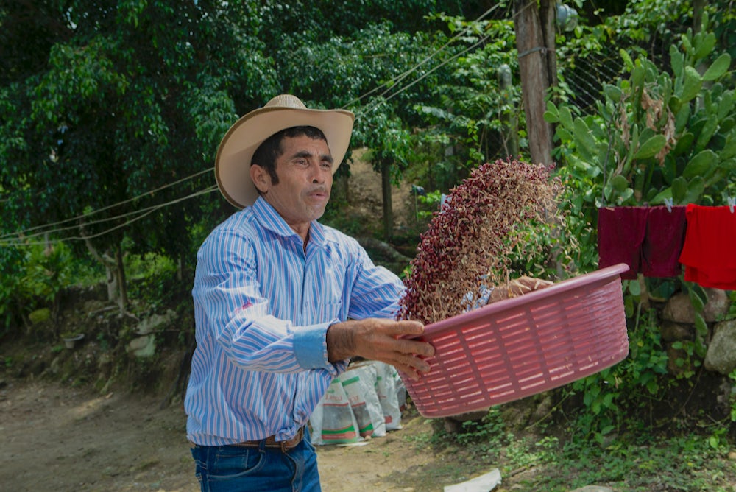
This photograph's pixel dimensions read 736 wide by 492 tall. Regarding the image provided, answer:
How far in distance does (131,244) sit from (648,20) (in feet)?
24.7

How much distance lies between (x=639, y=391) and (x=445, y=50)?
4714 millimetres

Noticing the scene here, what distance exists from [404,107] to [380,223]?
3.97m

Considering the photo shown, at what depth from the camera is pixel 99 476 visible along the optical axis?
6.56 m

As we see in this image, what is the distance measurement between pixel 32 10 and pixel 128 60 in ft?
5.42

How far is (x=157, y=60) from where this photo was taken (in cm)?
764

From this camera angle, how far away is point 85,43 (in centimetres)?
740

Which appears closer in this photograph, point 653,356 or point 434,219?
point 434,219

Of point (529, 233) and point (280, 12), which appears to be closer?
point (529, 233)

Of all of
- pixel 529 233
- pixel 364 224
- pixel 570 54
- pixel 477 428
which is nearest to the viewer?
pixel 529 233

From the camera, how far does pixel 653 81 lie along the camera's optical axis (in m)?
4.31

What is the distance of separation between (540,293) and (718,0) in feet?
21.0

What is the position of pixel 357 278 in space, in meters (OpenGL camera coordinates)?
(-0.03, -0.11, -2.27)

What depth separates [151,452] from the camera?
708cm

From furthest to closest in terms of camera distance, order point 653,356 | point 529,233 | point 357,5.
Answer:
point 357,5, point 653,356, point 529,233

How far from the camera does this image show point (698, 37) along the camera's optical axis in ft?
14.6

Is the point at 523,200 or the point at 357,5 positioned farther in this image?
the point at 357,5

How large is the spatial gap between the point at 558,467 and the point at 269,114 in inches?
141

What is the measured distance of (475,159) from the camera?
7.21 metres

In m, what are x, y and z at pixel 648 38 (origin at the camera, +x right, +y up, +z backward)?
(2.82, 2.09, -7.09)

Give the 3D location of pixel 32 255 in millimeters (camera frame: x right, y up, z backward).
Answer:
(-5557, -165, -11648)

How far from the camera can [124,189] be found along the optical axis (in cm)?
906

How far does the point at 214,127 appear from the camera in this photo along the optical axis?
270 inches
